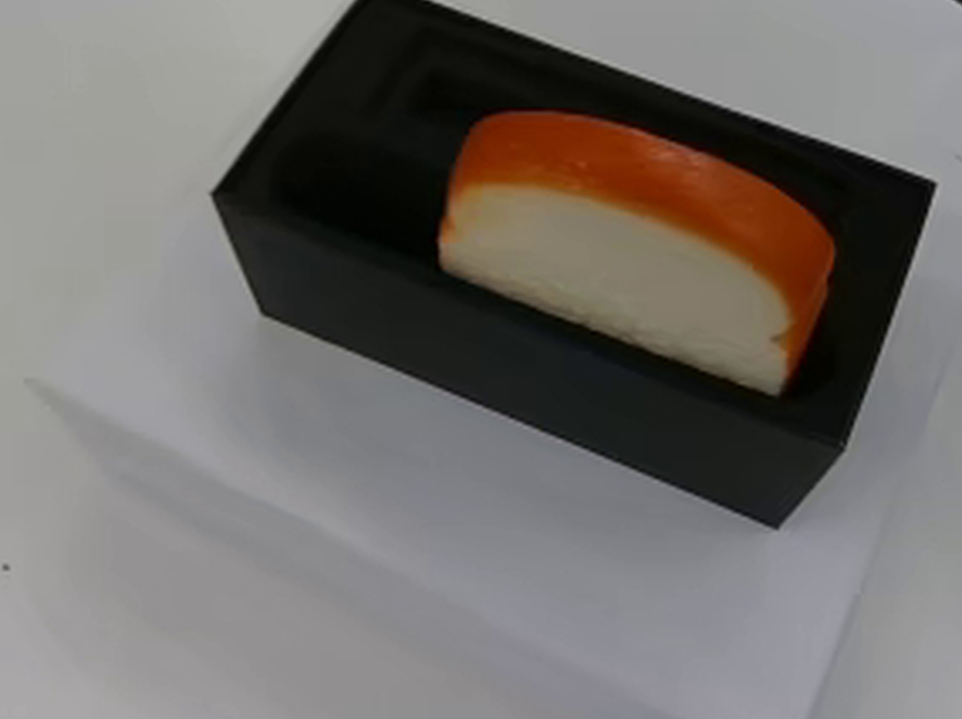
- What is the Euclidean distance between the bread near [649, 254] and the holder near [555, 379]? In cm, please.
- 7.2 cm
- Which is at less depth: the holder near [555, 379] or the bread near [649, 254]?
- The bread
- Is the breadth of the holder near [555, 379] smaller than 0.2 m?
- Yes
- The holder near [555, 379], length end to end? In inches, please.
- 7.5 in
